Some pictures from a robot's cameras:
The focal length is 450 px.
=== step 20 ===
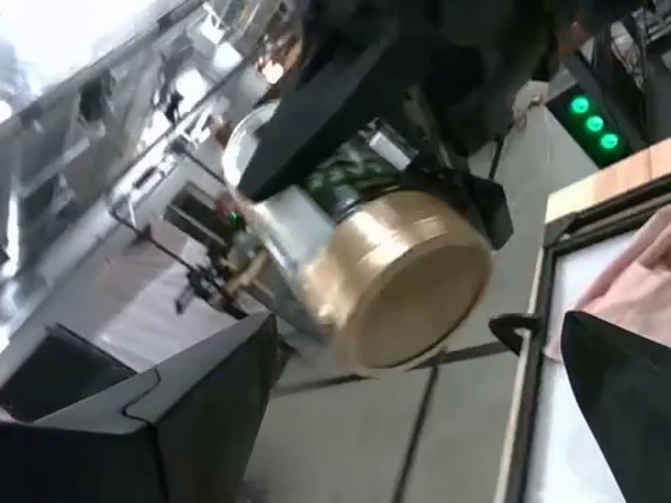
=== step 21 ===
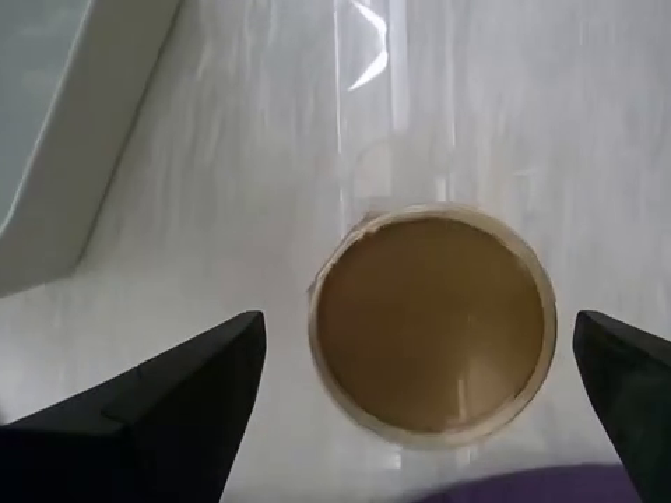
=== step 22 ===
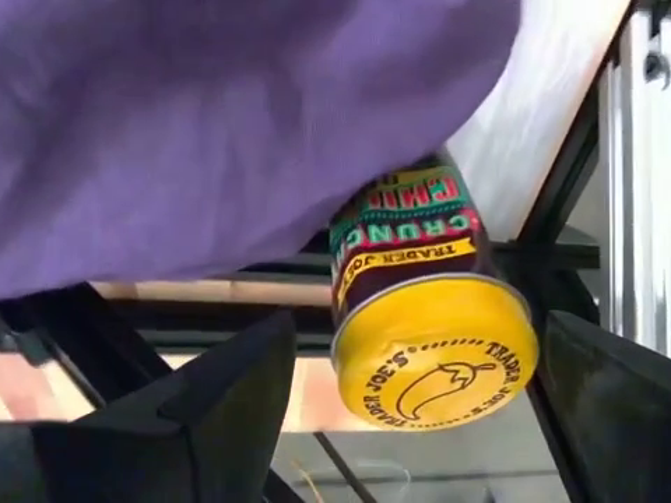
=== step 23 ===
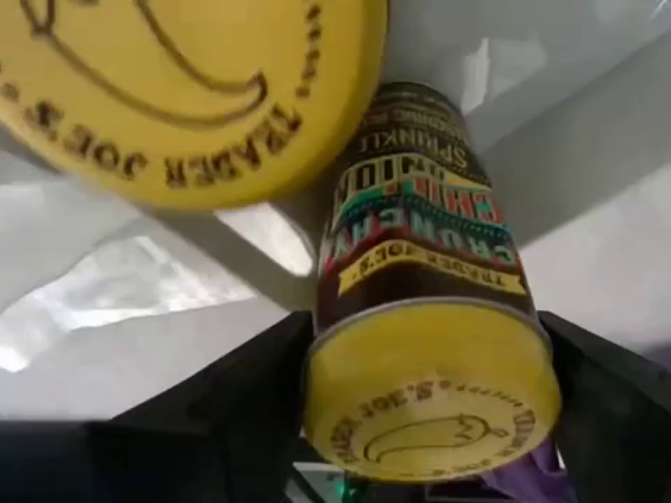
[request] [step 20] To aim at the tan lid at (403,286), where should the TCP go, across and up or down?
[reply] left by 0.2 inches, then up by 0.1 inches
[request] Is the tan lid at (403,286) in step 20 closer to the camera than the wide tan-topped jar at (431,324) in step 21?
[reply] no
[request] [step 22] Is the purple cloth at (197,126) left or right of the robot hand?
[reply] left
